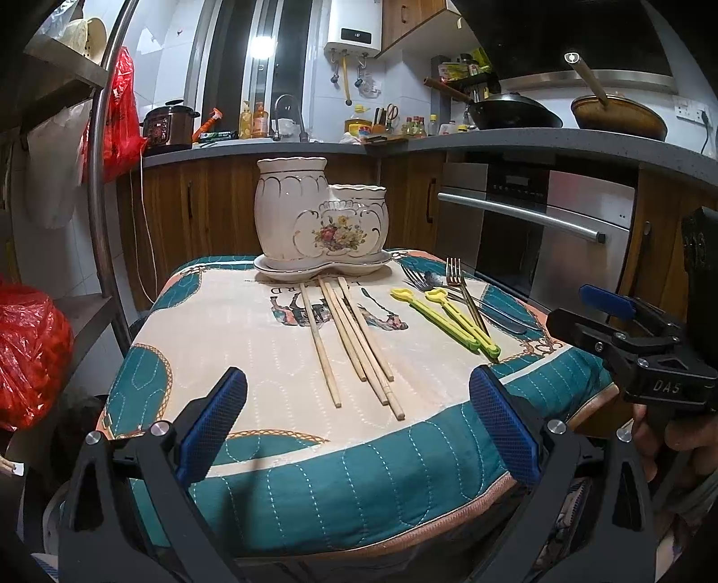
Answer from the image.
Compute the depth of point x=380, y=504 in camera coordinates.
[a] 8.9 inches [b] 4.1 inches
b

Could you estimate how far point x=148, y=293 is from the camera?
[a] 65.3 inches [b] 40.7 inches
b

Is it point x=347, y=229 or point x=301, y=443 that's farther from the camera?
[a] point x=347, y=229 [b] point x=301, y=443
a

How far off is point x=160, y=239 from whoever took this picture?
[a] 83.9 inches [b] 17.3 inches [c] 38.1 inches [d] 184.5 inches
c

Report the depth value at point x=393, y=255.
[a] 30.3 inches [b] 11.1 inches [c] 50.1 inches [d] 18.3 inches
d

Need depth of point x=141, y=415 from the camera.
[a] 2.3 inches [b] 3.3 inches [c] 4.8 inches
c

